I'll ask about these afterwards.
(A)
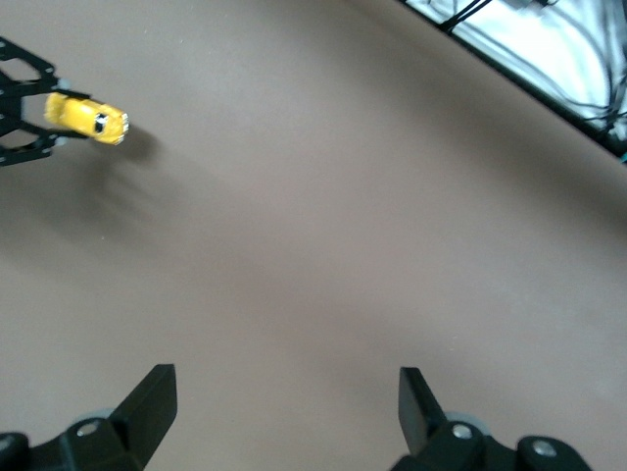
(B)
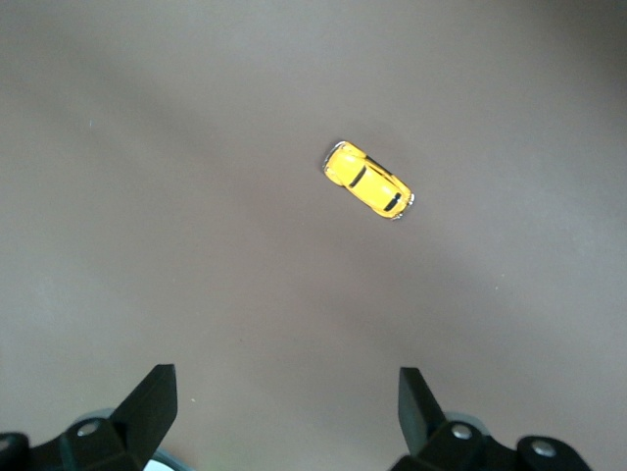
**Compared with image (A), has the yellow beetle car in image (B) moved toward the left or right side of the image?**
right

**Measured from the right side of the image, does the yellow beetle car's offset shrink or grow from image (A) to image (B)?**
shrink

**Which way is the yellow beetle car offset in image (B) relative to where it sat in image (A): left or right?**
right

